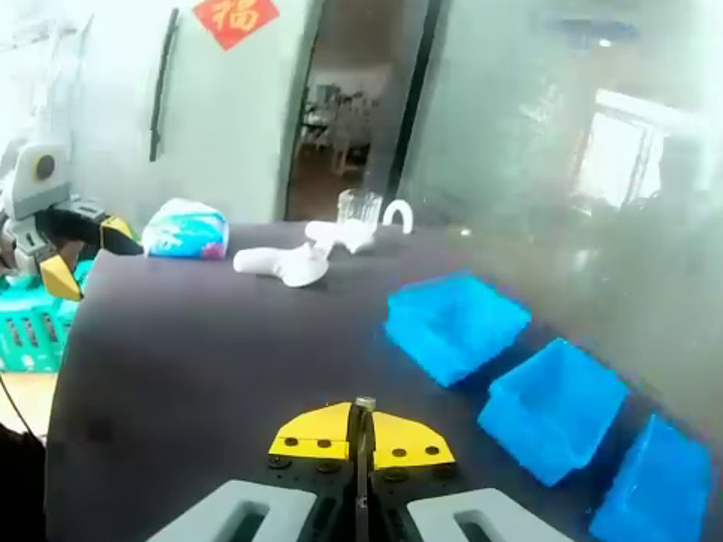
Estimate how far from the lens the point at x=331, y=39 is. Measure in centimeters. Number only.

134.8

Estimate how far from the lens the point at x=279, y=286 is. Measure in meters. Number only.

0.430

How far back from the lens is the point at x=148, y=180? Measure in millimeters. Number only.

1317

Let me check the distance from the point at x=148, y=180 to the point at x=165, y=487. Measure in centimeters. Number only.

162.6

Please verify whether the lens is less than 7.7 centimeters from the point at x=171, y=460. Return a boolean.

False

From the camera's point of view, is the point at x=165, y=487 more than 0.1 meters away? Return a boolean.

True

